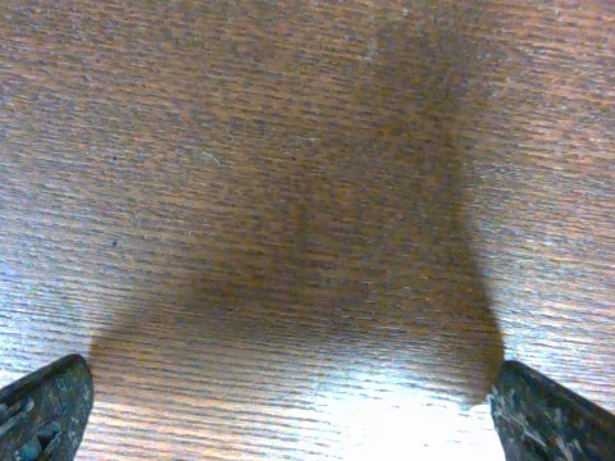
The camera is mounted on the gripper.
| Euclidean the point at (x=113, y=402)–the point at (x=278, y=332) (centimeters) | 5 |
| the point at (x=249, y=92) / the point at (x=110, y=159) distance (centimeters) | 3 |
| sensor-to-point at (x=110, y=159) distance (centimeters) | 9 |
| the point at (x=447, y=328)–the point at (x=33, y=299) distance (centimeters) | 10 |
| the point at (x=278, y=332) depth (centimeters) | 10 |
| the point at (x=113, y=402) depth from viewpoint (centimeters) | 10 |
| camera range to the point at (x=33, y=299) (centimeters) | 10 |
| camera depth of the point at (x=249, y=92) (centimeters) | 9 |
